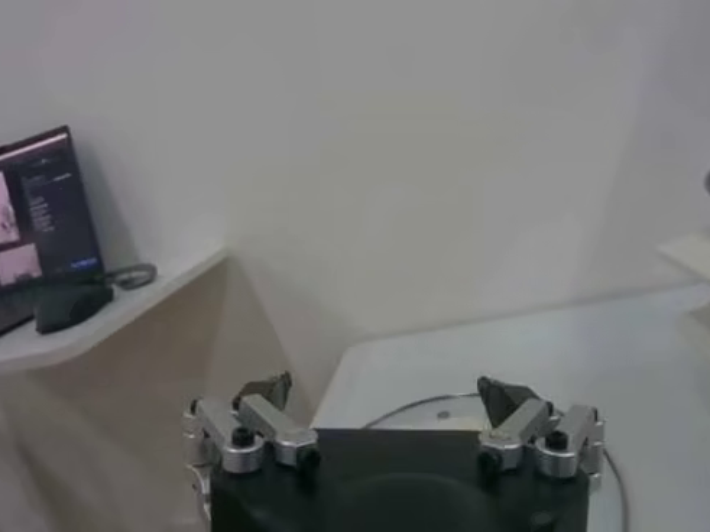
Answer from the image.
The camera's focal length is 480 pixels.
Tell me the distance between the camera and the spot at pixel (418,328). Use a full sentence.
From the look of it, the spot at pixel (418,328) is 76 cm from the camera.

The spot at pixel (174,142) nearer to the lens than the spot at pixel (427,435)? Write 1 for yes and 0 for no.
0

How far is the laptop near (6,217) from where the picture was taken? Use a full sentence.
The laptop near (6,217) lies at roughly 82 cm from the camera.

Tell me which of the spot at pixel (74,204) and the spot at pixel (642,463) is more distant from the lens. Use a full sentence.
Between the spot at pixel (74,204) and the spot at pixel (642,463), the greater distance from the camera belongs to the spot at pixel (74,204).

